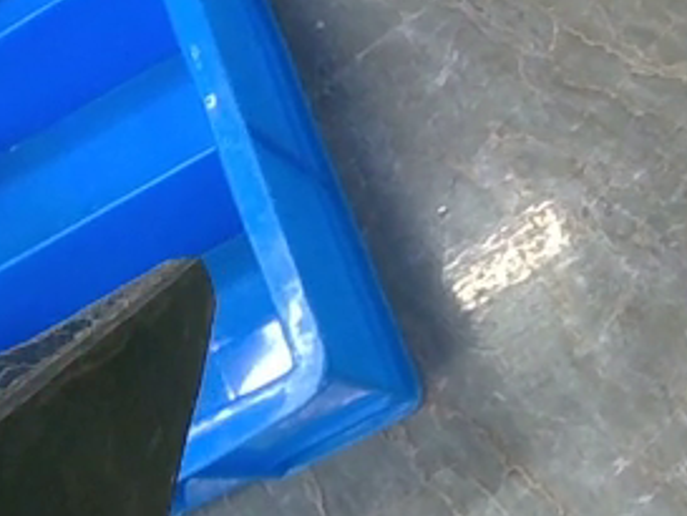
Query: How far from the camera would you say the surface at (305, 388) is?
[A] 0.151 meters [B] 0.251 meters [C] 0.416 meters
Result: B
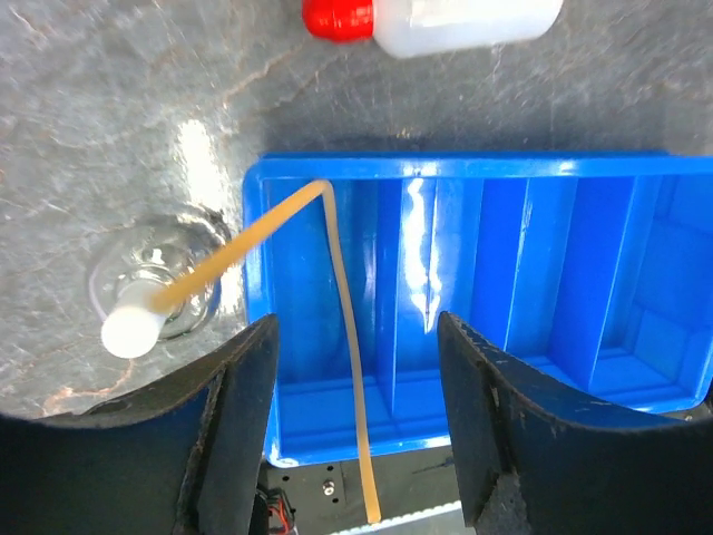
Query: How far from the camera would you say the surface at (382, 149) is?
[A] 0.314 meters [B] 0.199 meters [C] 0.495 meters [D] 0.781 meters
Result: A
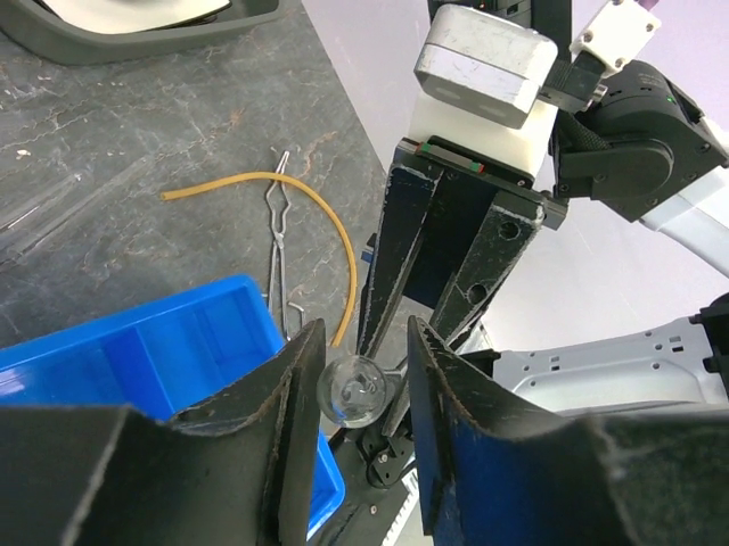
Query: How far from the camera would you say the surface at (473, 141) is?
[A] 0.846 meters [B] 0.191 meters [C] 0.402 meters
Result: B
